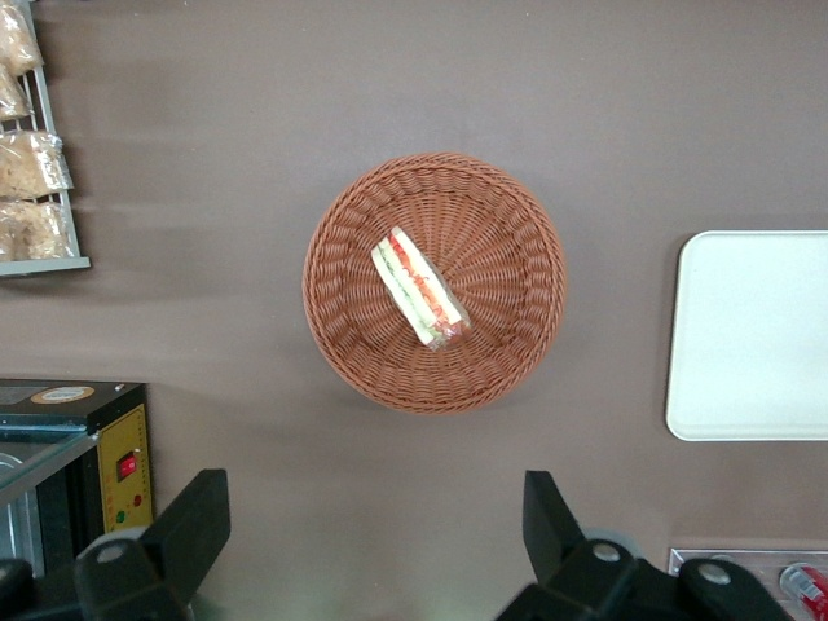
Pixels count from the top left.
The width across the round reddish-brown wicker basket works out to 29.1 cm.
The Euclidean distance from the red button at [123, 466] to the cream tray at [751, 337] measures 77.9 cm.
The depth at the sandwich is 51.8 cm.
The actual distance between the round reddish-brown wicker basket at [518, 246] and the sandwich at [419, 289] is close to 14.5 cm.
